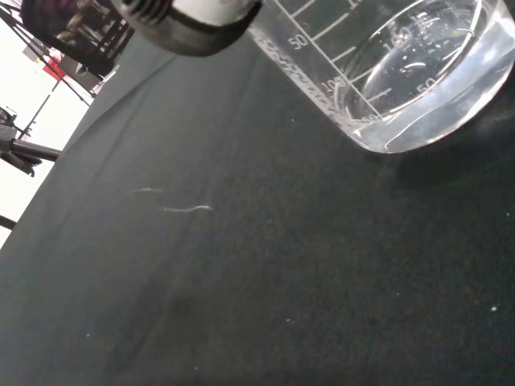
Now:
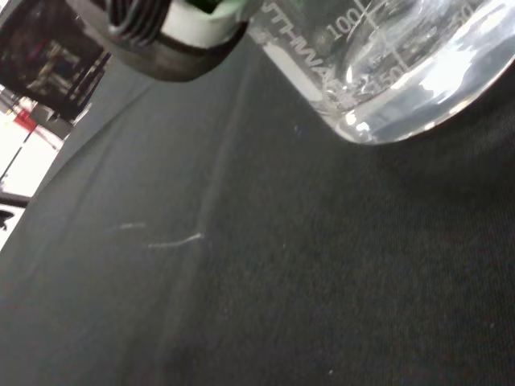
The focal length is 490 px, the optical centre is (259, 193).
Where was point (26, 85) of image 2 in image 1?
[56, 35]
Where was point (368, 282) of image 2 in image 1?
[325, 256]
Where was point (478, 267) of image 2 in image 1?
[399, 252]
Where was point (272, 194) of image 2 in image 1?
[266, 176]
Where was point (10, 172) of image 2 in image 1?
[38, 120]
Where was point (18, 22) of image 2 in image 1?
out of view
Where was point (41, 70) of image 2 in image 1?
[70, 21]
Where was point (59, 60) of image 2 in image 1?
[90, 11]
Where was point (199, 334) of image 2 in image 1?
[198, 286]
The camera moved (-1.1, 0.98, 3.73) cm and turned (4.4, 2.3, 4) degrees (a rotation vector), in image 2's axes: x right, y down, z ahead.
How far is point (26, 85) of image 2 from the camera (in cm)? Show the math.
Same point in image 1: (56, 35)
Lens distortion: small
Corrected for the turn = (56, 35) rotated by (-4.4, -2.3, -4) degrees = (28, 88)
Parallax in y = 88 - 85 = 3 px, too small to triangulate
Depth ~ 201.8 cm
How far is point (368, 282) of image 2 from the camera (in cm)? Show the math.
Same point in image 1: (325, 256)
Lens distortion: small
Corrected for the turn = (325, 256) rotated by (-4.4, -2.3, -4) degrees = (311, 290)
Parallax in x = 311 - 368 = -57 px
Pixels from centre = 311 - 259 = 52 px
Depth = (focal length * move right - pixels from centre * move ahead) / parallax = (490 * (-1.1) - 52 * 3.73) / (-57) = (-539 - 193.96) / (-57) = -732.96 / (-57) = 12.9 cm
